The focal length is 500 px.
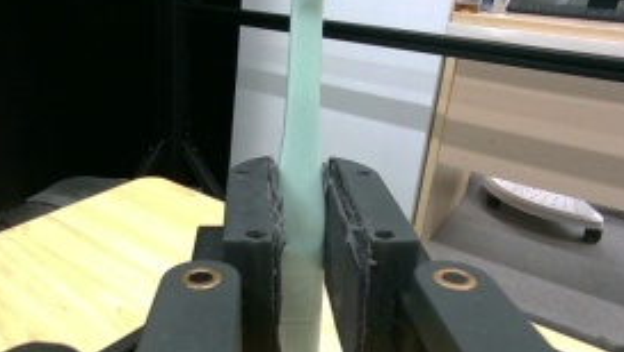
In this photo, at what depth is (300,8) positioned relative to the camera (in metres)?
0.101

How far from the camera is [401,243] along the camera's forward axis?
7.8 centimetres

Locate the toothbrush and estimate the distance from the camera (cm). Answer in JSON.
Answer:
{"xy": [302, 101], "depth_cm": 10.3}

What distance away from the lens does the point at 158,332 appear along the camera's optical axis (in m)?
0.059

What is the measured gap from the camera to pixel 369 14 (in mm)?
1369

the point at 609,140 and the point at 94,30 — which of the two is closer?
the point at 609,140

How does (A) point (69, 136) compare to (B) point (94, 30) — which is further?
(A) point (69, 136)

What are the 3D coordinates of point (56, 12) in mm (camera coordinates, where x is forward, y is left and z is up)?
(1307, 716, 458)

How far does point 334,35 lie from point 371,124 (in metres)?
0.393

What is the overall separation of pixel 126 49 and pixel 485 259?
1268 mm

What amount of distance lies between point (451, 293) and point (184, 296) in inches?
1.45

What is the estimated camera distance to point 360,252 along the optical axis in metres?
0.081

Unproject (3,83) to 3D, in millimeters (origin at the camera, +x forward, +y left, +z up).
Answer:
(1261, 842, 253)

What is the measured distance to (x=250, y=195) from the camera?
91 millimetres

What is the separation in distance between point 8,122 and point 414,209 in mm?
1205

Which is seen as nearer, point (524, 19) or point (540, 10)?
point (524, 19)

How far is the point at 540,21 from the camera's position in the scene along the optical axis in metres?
1.291

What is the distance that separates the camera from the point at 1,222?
143.2 cm
